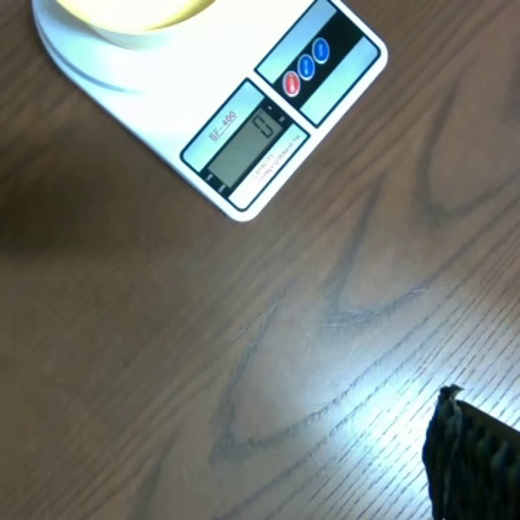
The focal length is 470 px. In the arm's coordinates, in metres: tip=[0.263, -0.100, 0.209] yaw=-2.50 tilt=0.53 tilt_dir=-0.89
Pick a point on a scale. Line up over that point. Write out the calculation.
Scale: at (237, 91)
Spot straight below the gripper: (216, 335)
Error right in the image ~ 0.013 m
Error up in the image ~ 0.154 m
Image right, in the arm's axes = (cos(yaw), sin(yaw)) = (cos(-2.50), sin(-2.50)) = (-0.801, -0.598)
Image up, in the arm's axes = (-sin(yaw), cos(yaw)) = (0.598, -0.801)
Move = error right * image right + error up * image up = 0.013 * (-0.801, -0.598) + 0.154 * (0.598, -0.801) = (0.082, -0.131) m
Target = tip + move = (0.263, -0.100) + (0.082, -0.131) = (0.345, -0.231) m
Distance to move = sqrt(0.082**2 + (-0.131)**2) = 0.155 m
Already lined up (within 0.02 m)? 0.155 >= 0.02, so no
